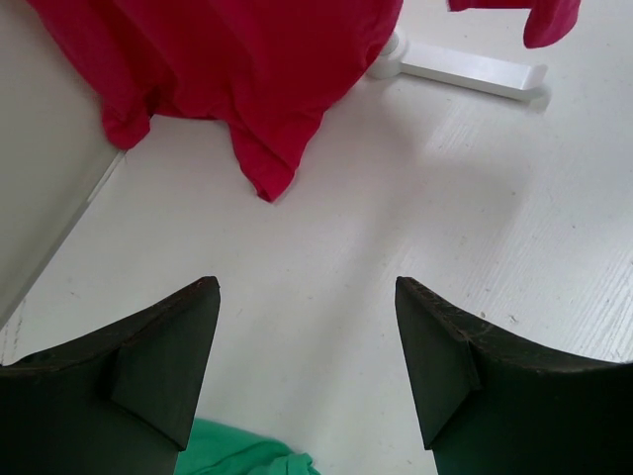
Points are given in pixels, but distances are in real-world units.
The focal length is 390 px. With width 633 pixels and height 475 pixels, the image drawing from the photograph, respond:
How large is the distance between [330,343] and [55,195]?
0.41 meters

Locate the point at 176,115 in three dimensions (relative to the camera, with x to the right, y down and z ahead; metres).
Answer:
(-0.193, -0.173, 0.521)

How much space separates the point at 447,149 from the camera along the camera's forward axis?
16.70 inches

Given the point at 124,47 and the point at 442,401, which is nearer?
the point at 442,401

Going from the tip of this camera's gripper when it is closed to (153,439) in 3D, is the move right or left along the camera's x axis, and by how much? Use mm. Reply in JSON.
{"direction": "left", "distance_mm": 35}

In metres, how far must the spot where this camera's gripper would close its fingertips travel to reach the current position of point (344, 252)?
0.27

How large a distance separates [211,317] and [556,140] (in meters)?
0.41

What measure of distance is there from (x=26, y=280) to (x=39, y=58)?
0.28m

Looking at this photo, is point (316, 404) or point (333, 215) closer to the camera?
point (316, 404)

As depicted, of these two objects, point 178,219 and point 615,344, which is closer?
point 615,344

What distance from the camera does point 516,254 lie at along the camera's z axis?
0.38 metres

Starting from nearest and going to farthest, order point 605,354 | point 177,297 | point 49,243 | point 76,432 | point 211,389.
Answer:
point 76,432 → point 177,297 → point 605,354 → point 211,389 → point 49,243

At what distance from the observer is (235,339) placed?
423 millimetres

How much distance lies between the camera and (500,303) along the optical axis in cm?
37.2

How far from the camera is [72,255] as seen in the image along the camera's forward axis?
0.50 m

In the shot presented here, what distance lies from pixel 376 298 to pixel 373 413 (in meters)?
0.11

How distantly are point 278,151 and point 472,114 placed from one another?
0.22 m

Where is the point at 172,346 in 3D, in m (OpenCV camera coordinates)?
(-0.040, 0.029, 0.106)

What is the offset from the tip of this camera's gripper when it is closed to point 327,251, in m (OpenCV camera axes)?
(0.015, -0.007, 0.276)

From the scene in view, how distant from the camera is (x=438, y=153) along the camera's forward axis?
425 millimetres

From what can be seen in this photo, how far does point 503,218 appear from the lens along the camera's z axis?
0.39 metres

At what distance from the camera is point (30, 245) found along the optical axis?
0.51 meters

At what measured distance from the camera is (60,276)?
0.50 meters

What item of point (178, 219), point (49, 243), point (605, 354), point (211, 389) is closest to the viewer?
point (605, 354)

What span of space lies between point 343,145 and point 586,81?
26.7 cm

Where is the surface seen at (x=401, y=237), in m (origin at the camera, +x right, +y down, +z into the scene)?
(0.087, -0.005, 0.411)

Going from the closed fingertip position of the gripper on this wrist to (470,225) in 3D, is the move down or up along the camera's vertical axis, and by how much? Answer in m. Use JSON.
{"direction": "up", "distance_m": 0.035}
